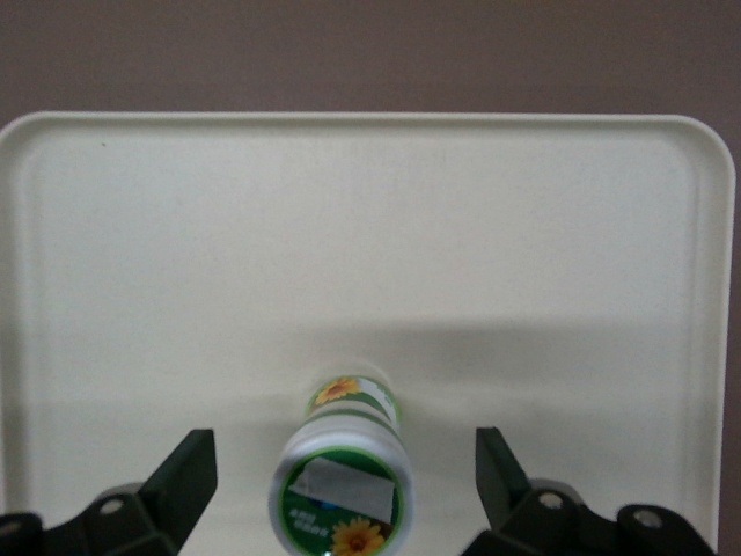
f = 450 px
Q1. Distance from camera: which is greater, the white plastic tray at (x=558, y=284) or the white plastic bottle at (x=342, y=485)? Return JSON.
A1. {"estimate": "white plastic tray"}

